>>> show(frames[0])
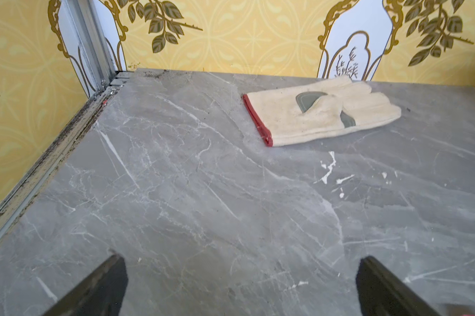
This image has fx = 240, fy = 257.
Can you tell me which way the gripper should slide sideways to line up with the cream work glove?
Right.

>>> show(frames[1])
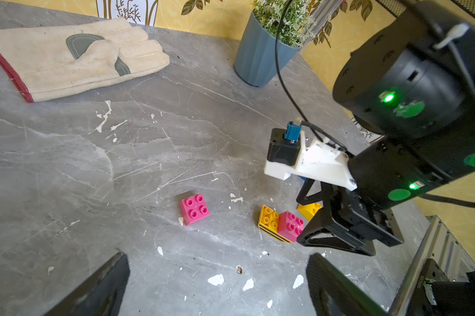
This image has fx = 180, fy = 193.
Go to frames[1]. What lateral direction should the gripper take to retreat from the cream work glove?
Right.

